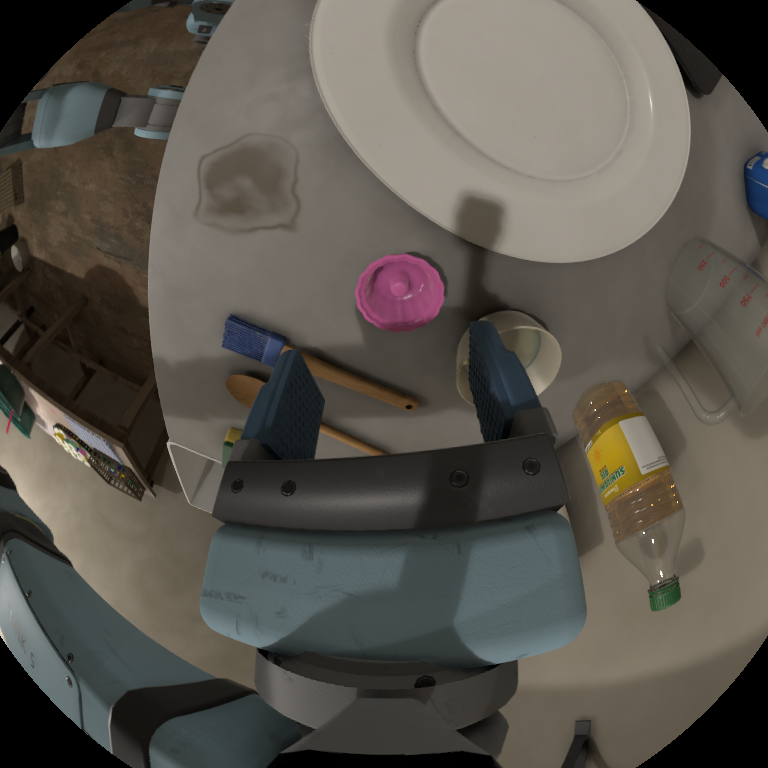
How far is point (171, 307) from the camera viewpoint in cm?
20.6

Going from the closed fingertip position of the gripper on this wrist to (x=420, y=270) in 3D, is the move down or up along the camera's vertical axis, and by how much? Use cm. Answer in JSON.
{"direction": "up", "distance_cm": 7.4}

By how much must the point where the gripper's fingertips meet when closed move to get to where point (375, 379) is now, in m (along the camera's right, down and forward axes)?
(-0.010, 0.004, 0.142)

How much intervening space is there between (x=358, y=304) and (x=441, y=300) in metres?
0.056

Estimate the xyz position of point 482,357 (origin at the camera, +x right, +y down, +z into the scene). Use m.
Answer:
(0.036, -0.010, 0.098)

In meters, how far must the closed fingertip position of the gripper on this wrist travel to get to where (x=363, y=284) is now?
0.073

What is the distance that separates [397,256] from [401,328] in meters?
0.055

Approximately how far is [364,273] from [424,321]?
0.181 feet

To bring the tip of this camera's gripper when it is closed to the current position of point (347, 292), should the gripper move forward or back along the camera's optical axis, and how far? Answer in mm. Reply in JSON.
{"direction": "forward", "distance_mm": 74}

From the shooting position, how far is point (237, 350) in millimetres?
233

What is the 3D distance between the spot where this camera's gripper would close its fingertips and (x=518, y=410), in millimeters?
69

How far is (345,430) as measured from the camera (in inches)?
13.34

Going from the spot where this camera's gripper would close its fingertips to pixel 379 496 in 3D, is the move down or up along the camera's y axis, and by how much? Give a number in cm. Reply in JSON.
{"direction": "down", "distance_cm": 3.5}

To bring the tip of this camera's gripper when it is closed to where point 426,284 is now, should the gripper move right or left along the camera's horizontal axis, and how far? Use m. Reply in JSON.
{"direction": "right", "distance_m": 0.029}

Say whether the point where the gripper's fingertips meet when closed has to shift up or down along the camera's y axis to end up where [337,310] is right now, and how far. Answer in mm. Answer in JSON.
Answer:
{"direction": "up", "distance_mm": 51}

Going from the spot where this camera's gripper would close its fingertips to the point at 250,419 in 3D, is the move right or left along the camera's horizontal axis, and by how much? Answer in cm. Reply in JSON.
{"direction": "left", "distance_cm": 5.3}

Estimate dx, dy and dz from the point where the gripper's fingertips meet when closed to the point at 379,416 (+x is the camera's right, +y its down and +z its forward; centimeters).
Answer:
(-0.7, 4.6, 18.6)

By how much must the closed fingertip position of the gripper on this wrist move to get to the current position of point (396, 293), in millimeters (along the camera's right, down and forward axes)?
(7, -54, 54)

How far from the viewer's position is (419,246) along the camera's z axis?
0.580 feet

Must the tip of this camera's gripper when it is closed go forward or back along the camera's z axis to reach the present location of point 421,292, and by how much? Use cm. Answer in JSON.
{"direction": "forward", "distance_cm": 6.9}
